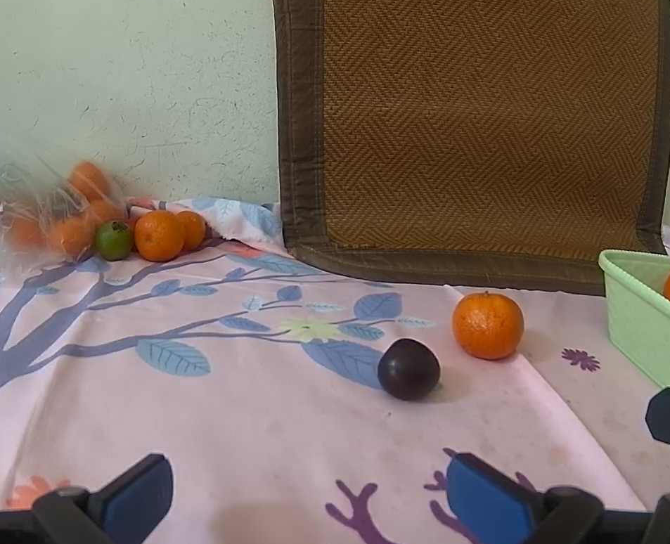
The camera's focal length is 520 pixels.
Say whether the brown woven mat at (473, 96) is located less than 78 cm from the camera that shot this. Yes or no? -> yes
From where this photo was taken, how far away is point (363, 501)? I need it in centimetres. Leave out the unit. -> 17.3
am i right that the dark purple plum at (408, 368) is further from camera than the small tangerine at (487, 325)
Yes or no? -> no
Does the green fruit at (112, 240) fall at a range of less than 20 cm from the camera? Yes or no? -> no
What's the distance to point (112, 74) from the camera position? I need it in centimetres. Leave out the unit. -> 38.8
